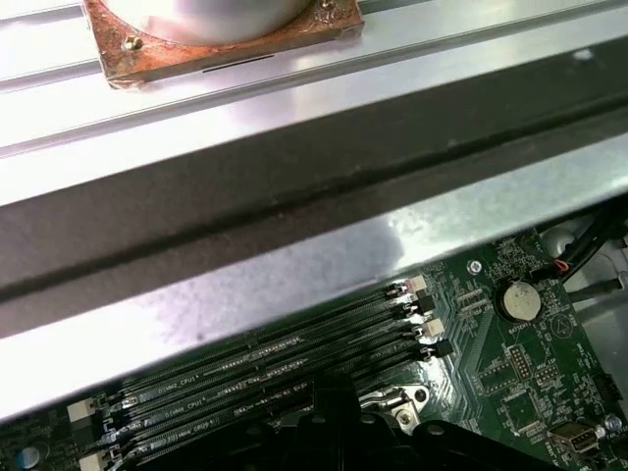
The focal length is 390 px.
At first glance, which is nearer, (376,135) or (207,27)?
(376,135)

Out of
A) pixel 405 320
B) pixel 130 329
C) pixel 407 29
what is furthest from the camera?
pixel 407 29

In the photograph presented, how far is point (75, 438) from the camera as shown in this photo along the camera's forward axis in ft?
0.482

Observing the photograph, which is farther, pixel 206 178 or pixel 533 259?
pixel 533 259

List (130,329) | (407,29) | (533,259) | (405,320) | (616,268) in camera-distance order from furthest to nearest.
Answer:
(407,29), (616,268), (533,259), (405,320), (130,329)

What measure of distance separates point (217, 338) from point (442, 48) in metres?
0.271

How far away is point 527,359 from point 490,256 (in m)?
0.054

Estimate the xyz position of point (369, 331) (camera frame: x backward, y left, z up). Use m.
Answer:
(-0.185, -0.027, -0.043)

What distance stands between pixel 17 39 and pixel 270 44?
143 mm

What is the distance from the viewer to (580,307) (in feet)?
0.722

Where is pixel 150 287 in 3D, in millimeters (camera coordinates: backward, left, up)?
(-36, 15, -4)

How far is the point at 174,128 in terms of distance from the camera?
22.0 cm

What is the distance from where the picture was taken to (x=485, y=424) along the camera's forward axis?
0.602 ft

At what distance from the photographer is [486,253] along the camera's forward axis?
0.203m

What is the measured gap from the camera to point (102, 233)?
0.035 meters

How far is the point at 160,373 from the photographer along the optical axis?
170mm

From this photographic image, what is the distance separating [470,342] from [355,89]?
159 millimetres

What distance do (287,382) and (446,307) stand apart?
0.283ft

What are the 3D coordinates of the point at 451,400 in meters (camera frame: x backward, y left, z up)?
(-0.184, -0.066, -0.077)

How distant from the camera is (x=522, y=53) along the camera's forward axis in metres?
0.258

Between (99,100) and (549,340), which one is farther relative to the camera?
(99,100)

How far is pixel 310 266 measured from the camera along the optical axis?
0.126ft

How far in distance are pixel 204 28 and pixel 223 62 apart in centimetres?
2.0
